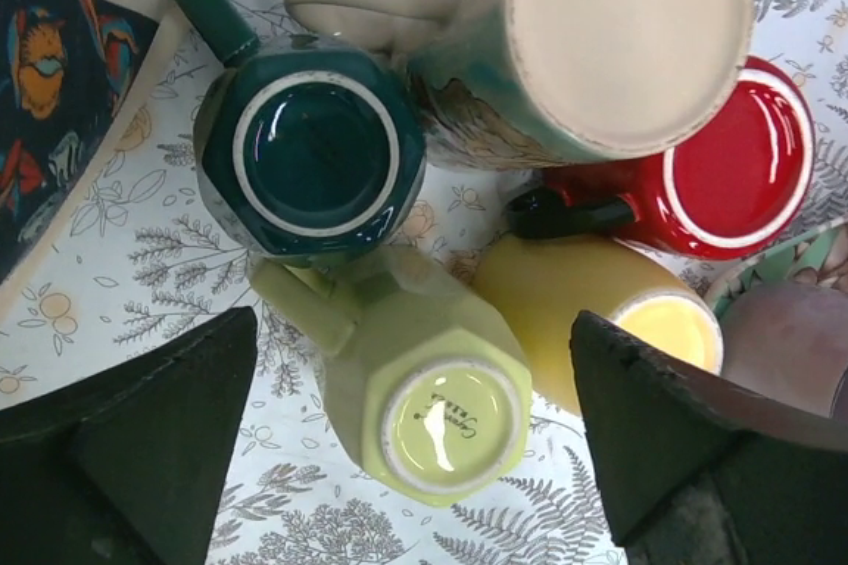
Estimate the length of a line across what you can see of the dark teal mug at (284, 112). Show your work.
True size ≈ 6.5 cm
Opposite edges: (226, 230), (322, 38)
Size in pixels = √((322 - 226)² + (230 - 38)²) = 215 px
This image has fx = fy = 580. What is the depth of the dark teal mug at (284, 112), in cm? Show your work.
Depth = focal length · true size / size in pixels = 580 · 6.5 / 215 = 17.5 cm
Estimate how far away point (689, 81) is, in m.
0.155
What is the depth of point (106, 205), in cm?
25.5
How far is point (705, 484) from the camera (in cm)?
7.9
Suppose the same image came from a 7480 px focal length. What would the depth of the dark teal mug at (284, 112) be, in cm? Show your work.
Depth = focal length · true size / size in pixels = 7480 · 6.5 / 215 = 226.1 cm
